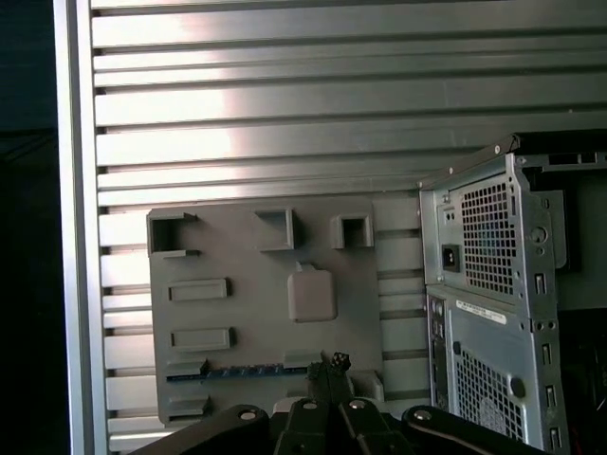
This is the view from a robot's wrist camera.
So how far away from us is the ram at pixel (237,373) in this picture, in m? Number only. -> 0.348
So how far away from us is the surface at (224,115) in this picture, in m? Number only. -> 0.372
So how far away from us is the surface at (22,197) in this picture, in m? Number only. -> 1.173
So how far away from us is the surface at (525,17) in this picture, in m? Number only. -> 0.380
So how far away from us is the surface at (576,242) in this picture, in m? Number only. -> 0.207
So how far away from us is the surface at (605,245) in this picture, in m? Number only. -> 0.216
Please tell me the depth of the surface at (517,245) as seen from the camera. I need it in m. Number only. -> 0.209
